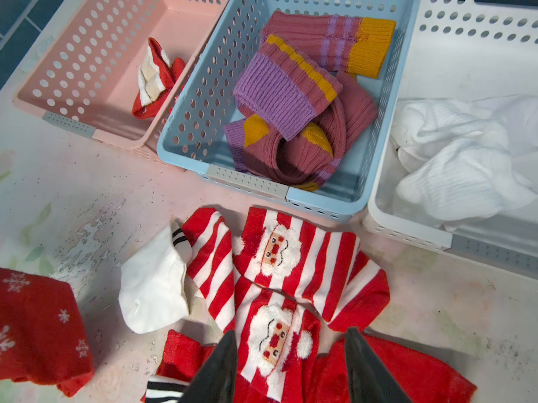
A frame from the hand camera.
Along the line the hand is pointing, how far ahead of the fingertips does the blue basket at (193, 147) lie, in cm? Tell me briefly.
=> About 21.1 cm along the axis.
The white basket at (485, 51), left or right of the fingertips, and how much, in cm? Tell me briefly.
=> Close to 26.2 cm right.
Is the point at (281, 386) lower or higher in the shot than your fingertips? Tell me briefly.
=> The point at (281, 386) is lower in the shot.
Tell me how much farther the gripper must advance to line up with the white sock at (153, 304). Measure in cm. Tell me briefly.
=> Roughly 11.5 cm.
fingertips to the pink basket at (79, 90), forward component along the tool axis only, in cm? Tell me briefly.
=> About 30.2 cm, forward only.
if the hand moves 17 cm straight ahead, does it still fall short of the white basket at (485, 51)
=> Yep
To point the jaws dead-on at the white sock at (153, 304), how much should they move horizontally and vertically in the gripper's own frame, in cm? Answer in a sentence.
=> To line the gripper up with the white sock at (153, 304) in its own frame, it should move 14.6 cm left and 11.1 cm down.
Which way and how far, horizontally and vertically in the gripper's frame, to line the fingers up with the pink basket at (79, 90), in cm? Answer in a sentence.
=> Move the gripper 30.3 cm left and 8.5 cm up.
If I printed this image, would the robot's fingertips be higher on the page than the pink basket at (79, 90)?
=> Nope.
